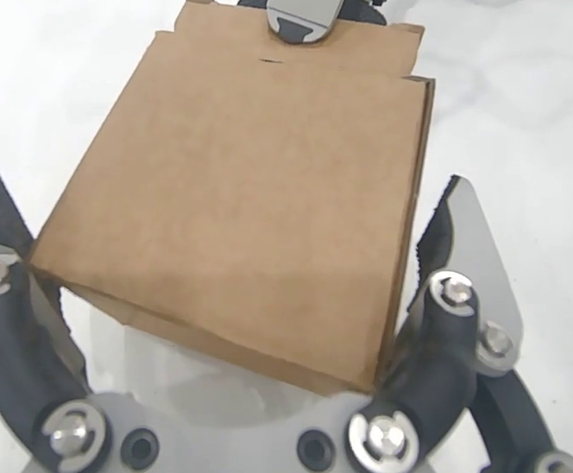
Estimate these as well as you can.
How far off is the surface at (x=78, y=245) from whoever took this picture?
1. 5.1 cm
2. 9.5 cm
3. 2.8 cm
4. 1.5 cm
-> 2
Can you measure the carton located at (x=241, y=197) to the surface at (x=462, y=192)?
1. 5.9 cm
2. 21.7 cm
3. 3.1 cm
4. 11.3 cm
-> 1
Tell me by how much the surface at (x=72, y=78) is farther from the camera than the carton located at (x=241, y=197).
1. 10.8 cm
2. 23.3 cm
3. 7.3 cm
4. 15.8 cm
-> 1
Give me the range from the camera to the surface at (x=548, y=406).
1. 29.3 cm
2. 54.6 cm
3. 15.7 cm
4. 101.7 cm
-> 3
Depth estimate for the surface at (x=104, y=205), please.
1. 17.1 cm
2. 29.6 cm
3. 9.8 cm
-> 3
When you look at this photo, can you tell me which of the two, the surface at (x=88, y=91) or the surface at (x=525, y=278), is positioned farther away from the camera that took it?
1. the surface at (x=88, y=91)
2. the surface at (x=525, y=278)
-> 1
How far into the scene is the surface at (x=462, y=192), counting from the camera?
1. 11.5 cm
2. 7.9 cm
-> 1
